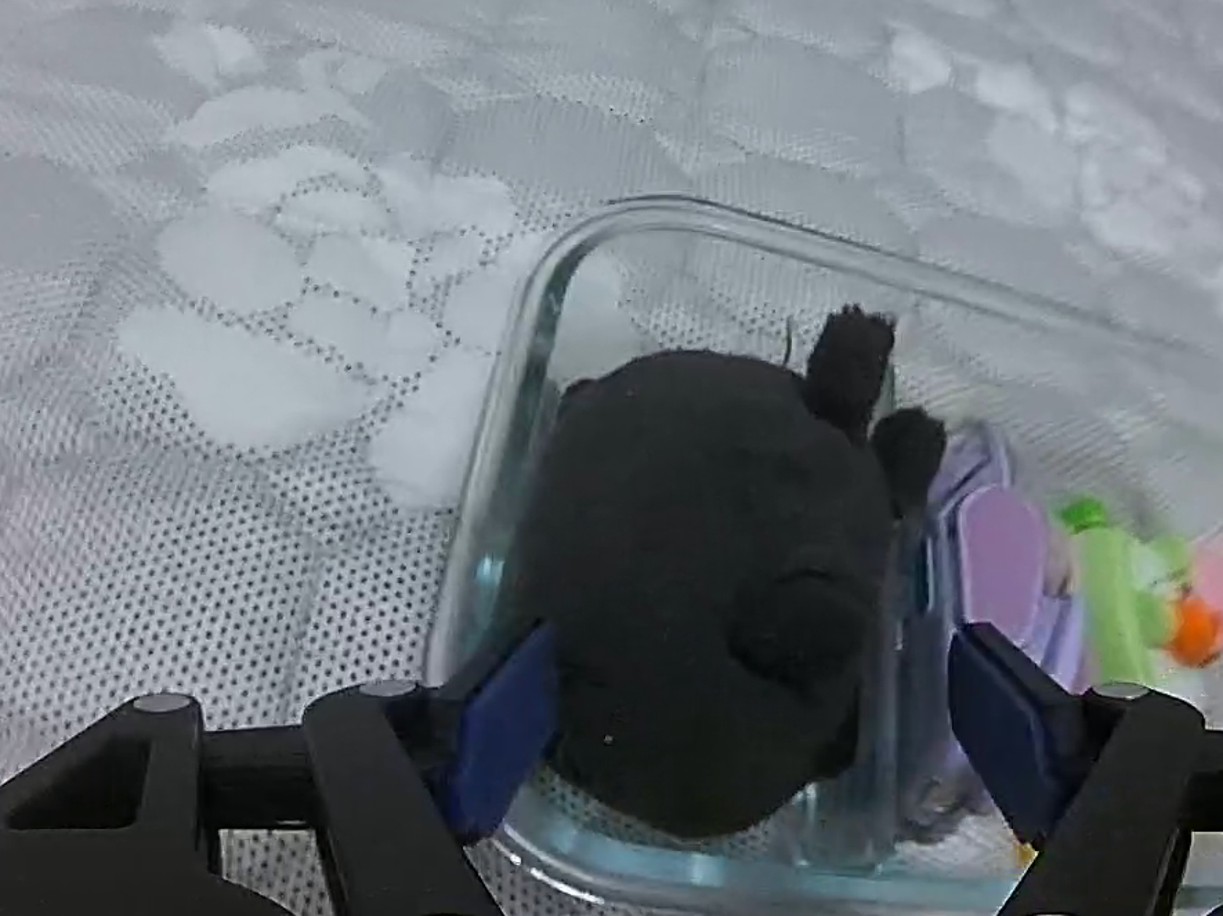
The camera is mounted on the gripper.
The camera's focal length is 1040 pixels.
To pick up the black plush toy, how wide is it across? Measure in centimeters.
roughly 6.0 cm
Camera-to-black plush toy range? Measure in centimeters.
roughly 15.9 cm
